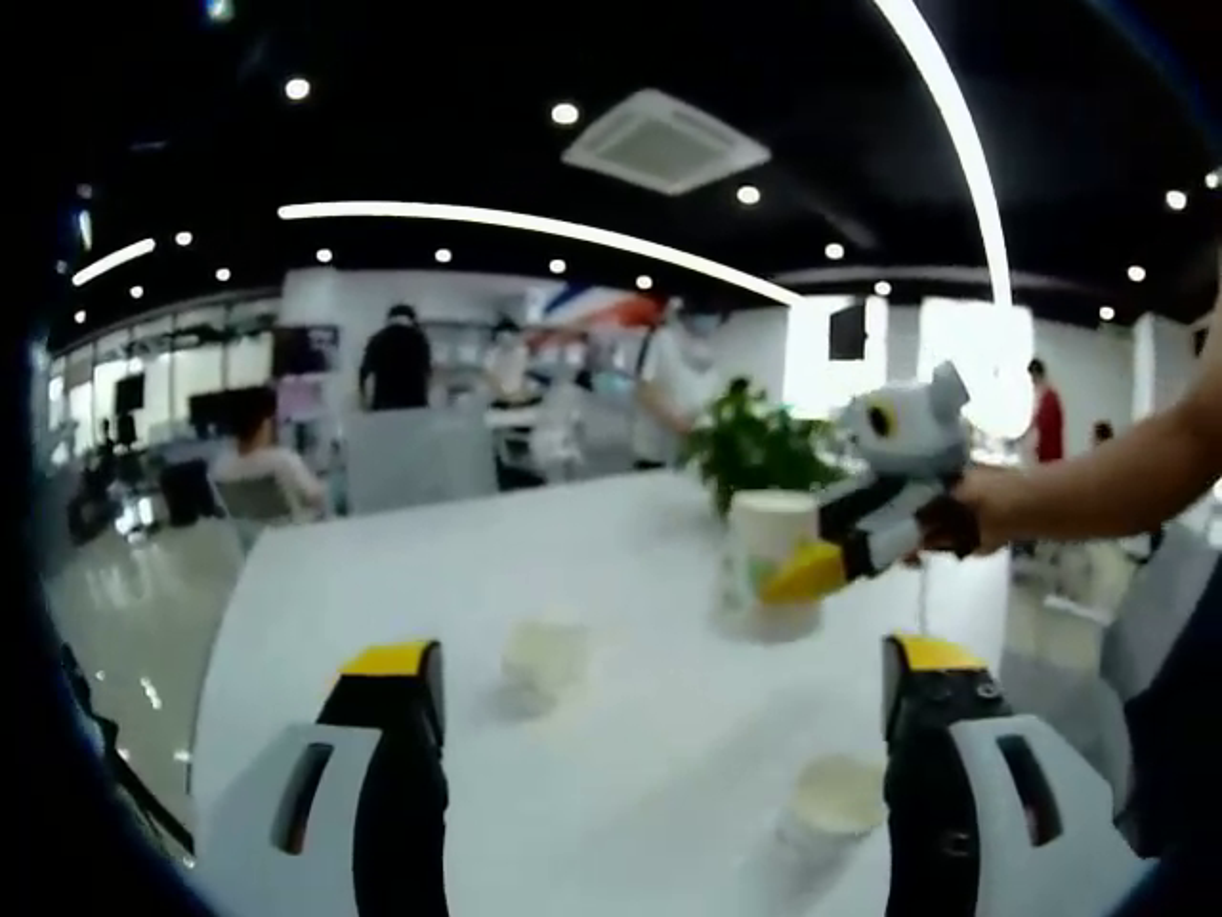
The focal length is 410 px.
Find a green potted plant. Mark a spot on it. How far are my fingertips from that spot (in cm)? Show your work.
Where the fingertips would meet: pixel (645, 627), depth ≈ 12.4 cm
Green potted plant: pixel (755, 440), depth ≈ 77.6 cm
Ahead = object depth − fingertip depth = 77.6 − 12.4 = 65.2 cm
Right of the fingertips ≈ 20.0 cm
Down from the fingertips ≈ -10.8 cm
Distance = √(ahead² + right² + down²) = √(65.2² + 20.0² + (-10.8)²) = 69.0 cm
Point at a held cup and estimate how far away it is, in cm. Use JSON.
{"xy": [768, 545], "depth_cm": 22.3}
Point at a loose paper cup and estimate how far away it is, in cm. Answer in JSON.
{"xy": [545, 660], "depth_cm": 35.1}
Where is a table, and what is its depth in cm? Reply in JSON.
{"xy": [363, 574], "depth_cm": 59.0}
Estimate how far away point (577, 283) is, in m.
5.36
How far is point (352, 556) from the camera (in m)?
0.64
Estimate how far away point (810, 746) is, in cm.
32.4
